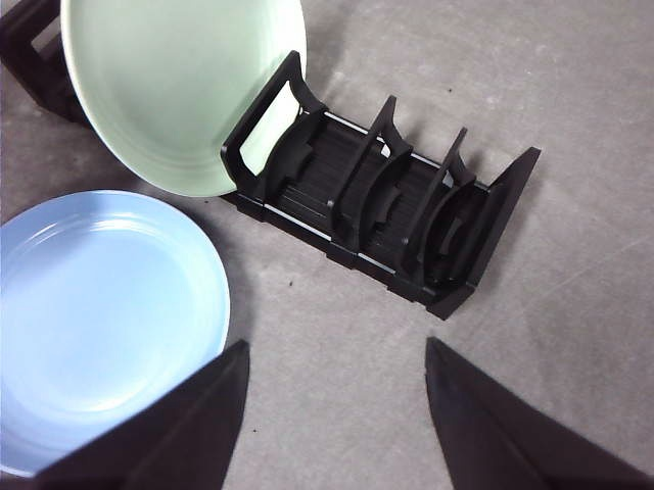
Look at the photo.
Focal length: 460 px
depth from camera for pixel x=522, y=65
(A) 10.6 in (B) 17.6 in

B

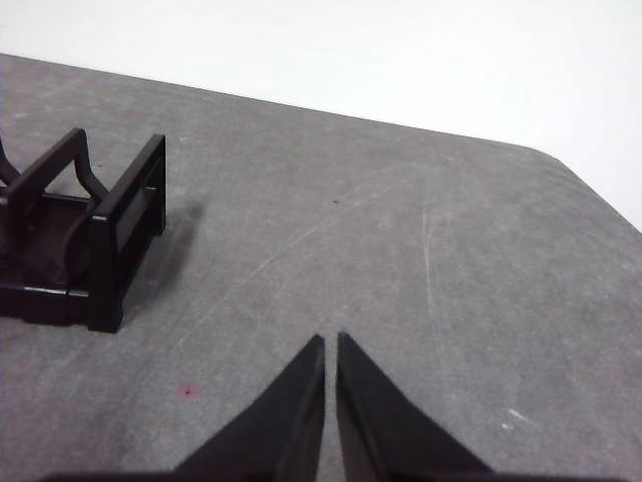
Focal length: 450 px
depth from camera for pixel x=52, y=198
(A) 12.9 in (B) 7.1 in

A

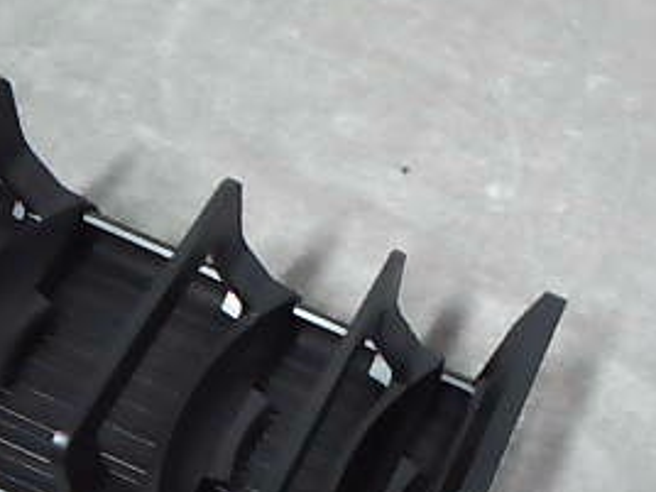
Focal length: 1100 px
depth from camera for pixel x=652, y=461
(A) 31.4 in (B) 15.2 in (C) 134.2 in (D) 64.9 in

B

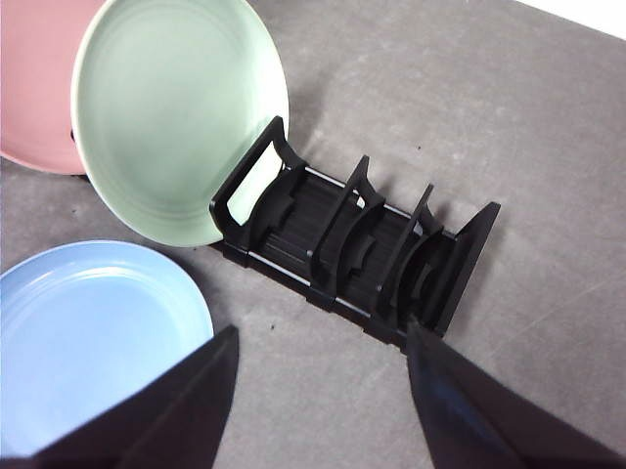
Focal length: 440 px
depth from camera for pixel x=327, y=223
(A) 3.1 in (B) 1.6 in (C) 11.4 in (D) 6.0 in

C

